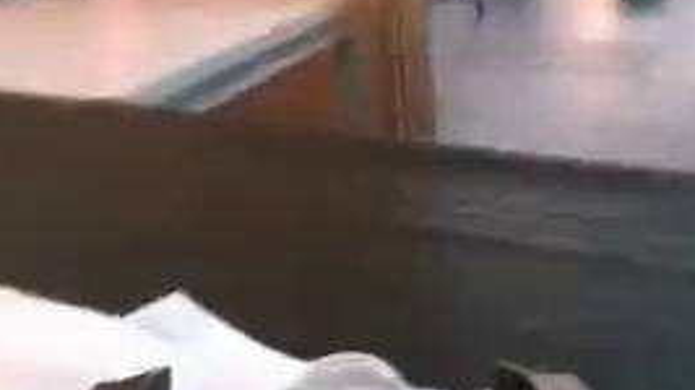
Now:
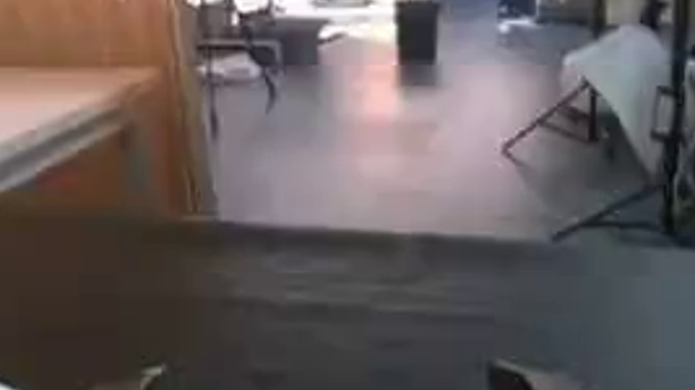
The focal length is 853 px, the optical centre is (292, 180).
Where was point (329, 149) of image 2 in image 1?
[541, 72]
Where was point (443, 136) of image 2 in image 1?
[672, 63]
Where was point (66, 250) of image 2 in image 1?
[289, 170]
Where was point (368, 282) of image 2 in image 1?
[639, 229]
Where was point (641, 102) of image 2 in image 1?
out of view
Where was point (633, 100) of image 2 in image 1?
out of view
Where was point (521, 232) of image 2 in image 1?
out of view
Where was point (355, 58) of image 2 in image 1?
out of view
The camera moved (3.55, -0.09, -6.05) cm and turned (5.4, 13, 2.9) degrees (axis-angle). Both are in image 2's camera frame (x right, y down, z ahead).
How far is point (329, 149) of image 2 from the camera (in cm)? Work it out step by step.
Match in image 1: (541, 72)
Lens distortion: small
Corrected for the turn = (541, 72) rotated by (-5.4, -13, -2.9) degrees = (336, 149)
Shift in x = 336 − 329 = 7 px, too small to triangulate
Depth ≈ 370.6 cm
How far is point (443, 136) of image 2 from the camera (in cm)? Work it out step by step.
Match in image 1: (672, 63)
Lens distortion: small
Corrected for the turn = (672, 63) rotated by (-5.4, -13, -2.9) degrees = (452, 137)
Shift in x = 452 − 443 = 9 px, too small to triangulate
Depth ≈ 376.4 cm
